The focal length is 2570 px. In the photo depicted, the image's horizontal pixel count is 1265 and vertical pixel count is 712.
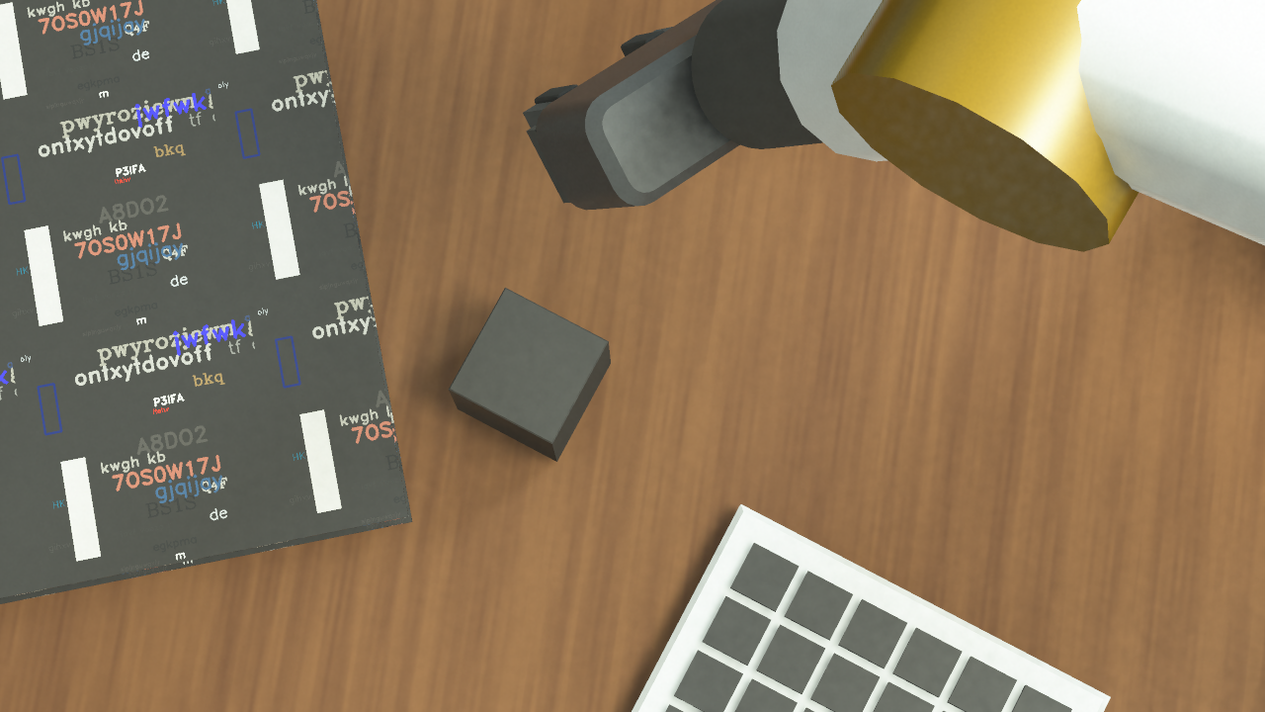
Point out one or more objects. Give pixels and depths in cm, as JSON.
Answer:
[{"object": "block", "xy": [531, 374], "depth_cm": 79.8}]

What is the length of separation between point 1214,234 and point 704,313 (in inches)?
6.66

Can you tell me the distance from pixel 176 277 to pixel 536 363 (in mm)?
124

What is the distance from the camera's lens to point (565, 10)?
859 mm

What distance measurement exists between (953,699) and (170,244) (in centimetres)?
28.9

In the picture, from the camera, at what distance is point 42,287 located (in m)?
0.830

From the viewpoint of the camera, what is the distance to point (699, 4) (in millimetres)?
859

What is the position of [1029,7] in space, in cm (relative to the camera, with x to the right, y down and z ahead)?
(8.0, -7.0, 51.7)

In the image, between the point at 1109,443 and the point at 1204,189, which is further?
the point at 1109,443

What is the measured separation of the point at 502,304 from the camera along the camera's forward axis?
0.803 metres

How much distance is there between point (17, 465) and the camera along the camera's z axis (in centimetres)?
81.8

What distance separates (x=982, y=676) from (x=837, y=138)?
0.841 feet

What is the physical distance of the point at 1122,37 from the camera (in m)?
0.509

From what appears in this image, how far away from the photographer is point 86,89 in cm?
84.2

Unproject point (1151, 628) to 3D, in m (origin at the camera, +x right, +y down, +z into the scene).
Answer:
(0.165, 0.087, 0.817)

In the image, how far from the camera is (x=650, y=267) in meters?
0.842
